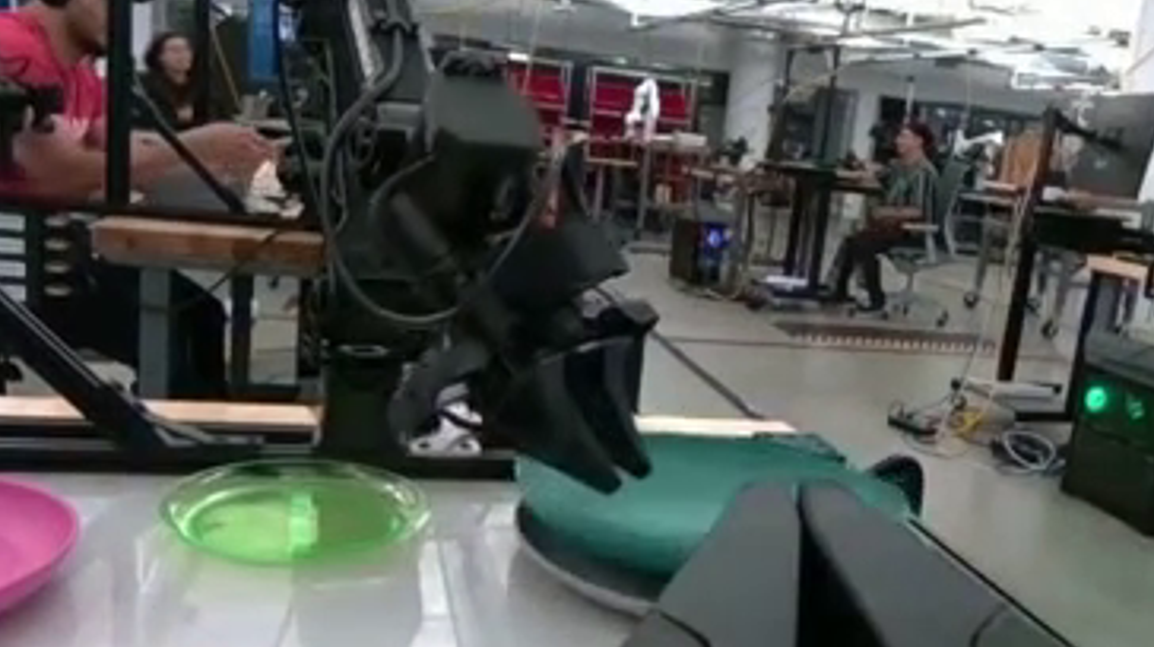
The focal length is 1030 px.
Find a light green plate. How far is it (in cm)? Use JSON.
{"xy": [299, 512], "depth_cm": 65.1}
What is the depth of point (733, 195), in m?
5.696
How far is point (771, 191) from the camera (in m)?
5.650
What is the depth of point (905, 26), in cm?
564.0
